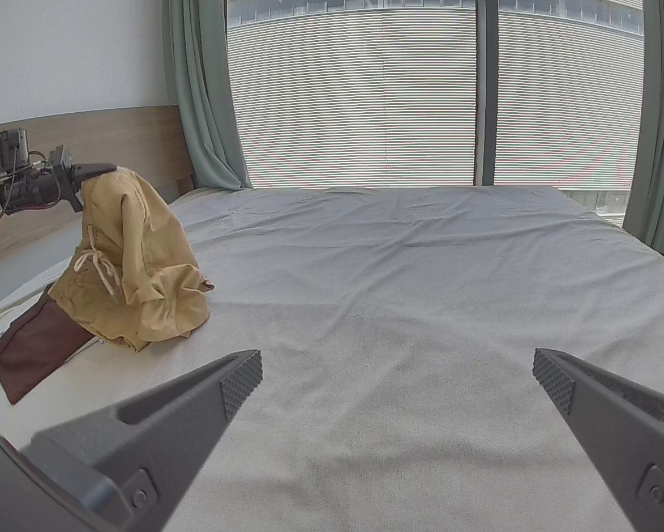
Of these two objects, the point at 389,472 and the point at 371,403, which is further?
the point at 371,403

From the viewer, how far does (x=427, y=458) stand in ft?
1.01

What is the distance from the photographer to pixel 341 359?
47.8cm

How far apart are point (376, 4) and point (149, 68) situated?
1.22 meters

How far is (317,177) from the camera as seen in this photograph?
156.5cm

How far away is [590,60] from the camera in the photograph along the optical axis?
2.799ft

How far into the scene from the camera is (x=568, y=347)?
1.247 feet

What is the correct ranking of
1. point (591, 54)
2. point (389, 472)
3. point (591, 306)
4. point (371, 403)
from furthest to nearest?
1. point (591, 54)
2. point (591, 306)
3. point (371, 403)
4. point (389, 472)

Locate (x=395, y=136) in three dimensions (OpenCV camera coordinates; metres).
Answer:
(0.316, -0.667, 1.398)

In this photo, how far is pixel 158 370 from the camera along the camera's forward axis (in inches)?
19.24

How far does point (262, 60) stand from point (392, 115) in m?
0.77

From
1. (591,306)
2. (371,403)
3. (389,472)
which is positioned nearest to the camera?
(389,472)

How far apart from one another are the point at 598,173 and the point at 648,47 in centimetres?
76.3

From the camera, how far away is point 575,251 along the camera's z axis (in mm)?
634

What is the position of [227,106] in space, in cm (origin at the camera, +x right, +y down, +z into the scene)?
(-57.0, -78.3, 136.0)

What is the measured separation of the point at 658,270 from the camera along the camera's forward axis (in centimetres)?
46.5

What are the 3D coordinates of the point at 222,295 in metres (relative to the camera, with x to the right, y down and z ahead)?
(-0.248, 0.070, 0.673)

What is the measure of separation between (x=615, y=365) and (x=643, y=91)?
1593 mm

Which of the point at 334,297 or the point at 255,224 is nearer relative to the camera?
the point at 334,297

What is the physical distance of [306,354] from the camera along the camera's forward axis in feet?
1.63

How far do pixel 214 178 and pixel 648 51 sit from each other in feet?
7.95

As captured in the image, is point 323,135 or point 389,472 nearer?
point 389,472

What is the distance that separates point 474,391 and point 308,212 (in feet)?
2.98
